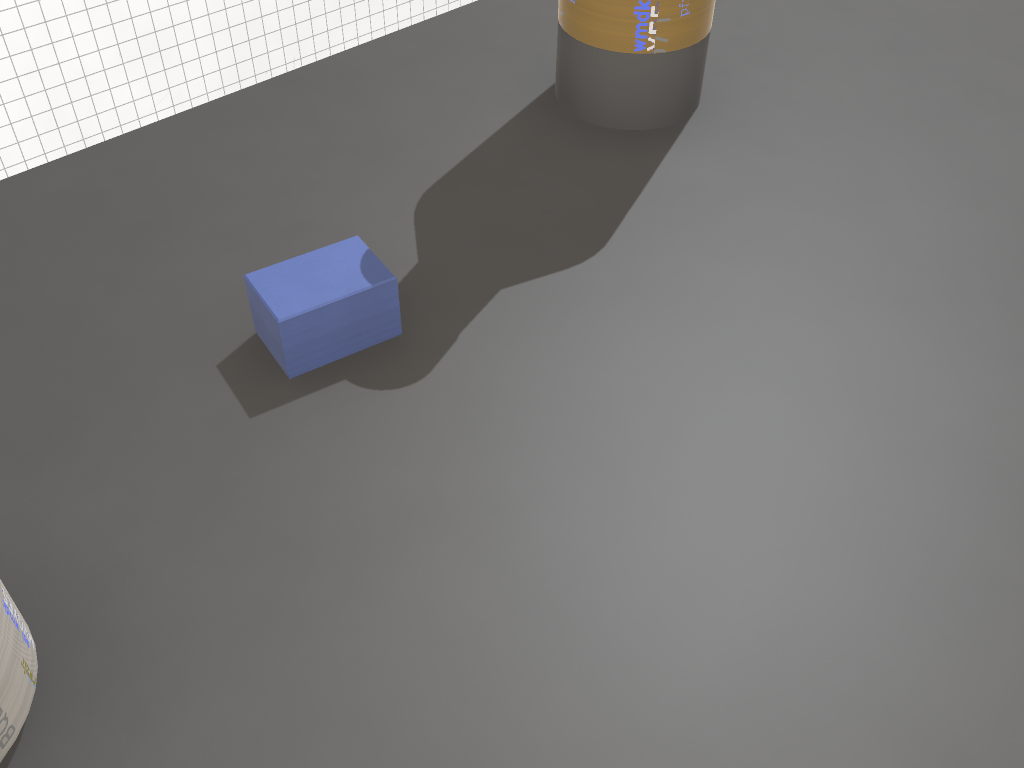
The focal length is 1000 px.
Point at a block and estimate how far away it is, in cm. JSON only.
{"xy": [324, 305], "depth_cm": 35.2}
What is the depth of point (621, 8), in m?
0.455
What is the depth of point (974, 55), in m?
0.559
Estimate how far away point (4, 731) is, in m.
0.252
